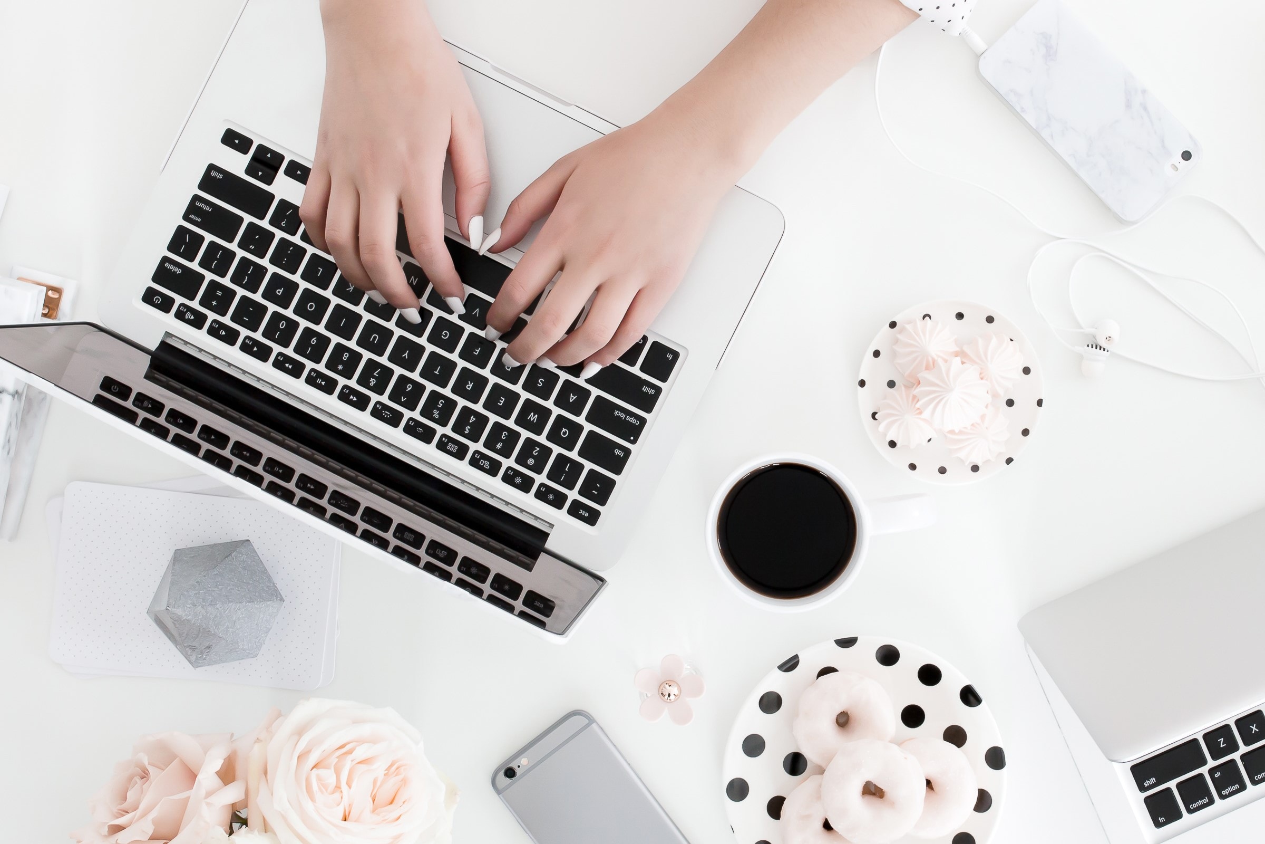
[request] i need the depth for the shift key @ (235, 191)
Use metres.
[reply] 0.486 metres
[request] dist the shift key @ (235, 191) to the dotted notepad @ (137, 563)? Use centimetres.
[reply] 24.3 centimetres
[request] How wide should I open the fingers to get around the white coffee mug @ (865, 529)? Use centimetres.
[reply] 7.7 centimetres
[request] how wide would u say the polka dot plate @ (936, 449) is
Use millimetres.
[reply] 109 millimetres
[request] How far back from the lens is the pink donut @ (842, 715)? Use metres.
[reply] 0.515 metres
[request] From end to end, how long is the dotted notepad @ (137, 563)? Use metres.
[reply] 0.173 metres
